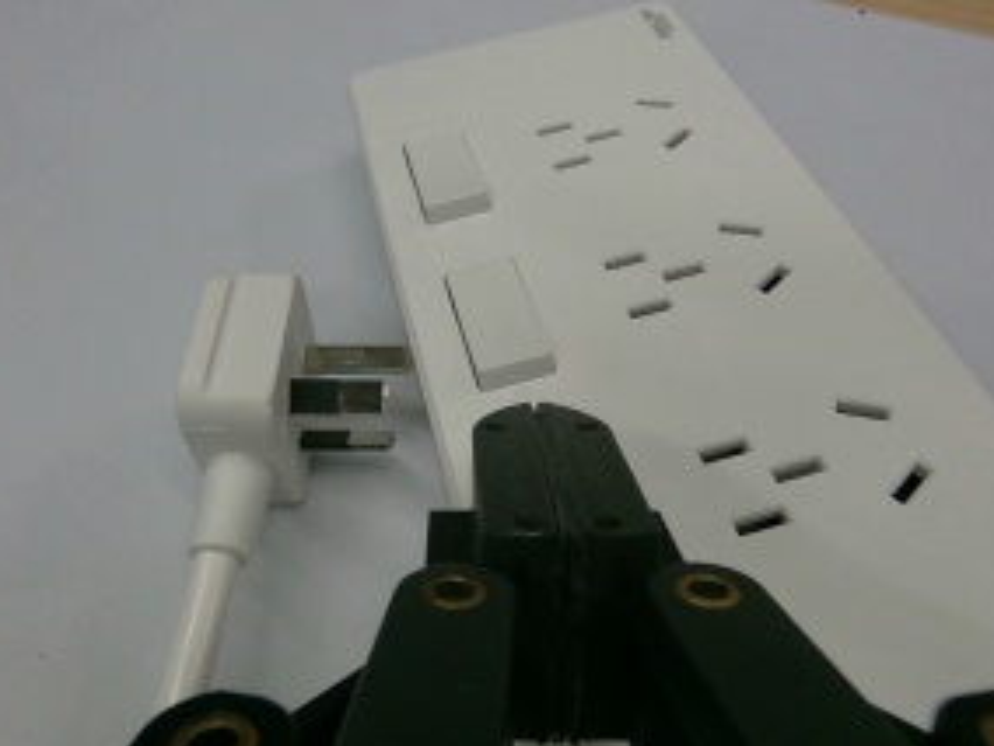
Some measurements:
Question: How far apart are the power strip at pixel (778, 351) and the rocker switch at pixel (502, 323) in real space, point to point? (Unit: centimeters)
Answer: 4.7 cm.

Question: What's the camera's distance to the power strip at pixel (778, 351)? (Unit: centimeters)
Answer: 12.8 cm.

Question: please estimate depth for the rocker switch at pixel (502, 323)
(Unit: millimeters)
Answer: 136 mm.

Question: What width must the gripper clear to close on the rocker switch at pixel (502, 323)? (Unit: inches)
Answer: 0.5 in.

